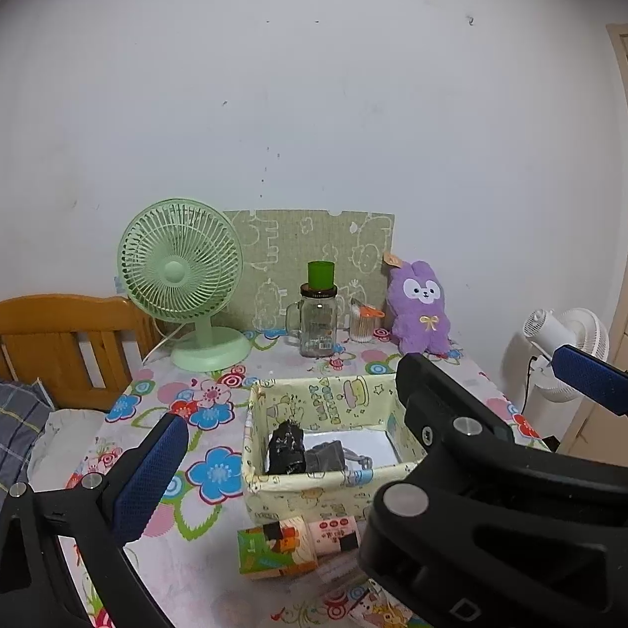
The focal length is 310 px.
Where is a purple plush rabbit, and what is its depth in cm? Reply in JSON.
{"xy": [420, 310], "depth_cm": 62.5}
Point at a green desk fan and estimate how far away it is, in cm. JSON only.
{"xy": [184, 285], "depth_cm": 45.1}
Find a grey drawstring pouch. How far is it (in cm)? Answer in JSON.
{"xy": [328, 456], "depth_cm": 31.1}
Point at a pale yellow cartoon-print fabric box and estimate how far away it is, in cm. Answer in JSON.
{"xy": [325, 501], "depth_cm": 25.9}
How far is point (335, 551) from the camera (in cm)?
23.9
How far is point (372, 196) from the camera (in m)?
0.639
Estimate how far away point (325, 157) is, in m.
0.593
